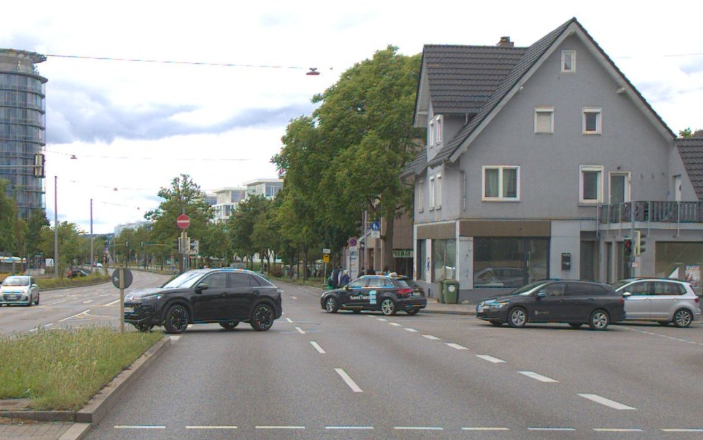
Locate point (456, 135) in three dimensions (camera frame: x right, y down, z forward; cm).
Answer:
(495, -380, 4797)

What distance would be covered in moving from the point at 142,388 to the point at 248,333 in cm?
1205

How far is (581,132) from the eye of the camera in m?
45.1

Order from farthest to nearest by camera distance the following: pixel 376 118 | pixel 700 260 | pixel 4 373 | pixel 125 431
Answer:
pixel 376 118 → pixel 700 260 → pixel 4 373 → pixel 125 431

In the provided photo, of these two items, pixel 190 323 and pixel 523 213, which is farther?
pixel 523 213

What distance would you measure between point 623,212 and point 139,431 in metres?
35.9

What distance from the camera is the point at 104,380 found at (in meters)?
11.3

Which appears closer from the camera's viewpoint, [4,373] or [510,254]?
[4,373]

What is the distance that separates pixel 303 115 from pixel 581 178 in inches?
851

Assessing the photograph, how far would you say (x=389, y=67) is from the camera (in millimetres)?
62951

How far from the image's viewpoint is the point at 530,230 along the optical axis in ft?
147

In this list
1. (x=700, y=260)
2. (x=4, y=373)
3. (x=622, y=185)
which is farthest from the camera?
(x=622, y=185)

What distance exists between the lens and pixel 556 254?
4482 cm

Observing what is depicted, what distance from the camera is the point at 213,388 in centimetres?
1286

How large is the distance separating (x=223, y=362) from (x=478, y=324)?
15972 mm

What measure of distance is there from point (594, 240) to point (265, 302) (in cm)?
2390

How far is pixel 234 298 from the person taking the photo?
2518 cm

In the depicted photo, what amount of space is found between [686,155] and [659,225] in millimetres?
4790

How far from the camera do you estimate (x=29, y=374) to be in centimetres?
1157

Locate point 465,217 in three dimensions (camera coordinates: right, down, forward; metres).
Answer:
(5.01, -0.10, 44.41)

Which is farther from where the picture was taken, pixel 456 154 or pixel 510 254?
pixel 510 254

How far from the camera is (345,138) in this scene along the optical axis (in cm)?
6151

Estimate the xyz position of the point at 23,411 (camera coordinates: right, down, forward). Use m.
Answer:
(-3.23, 1.79, 9.49)
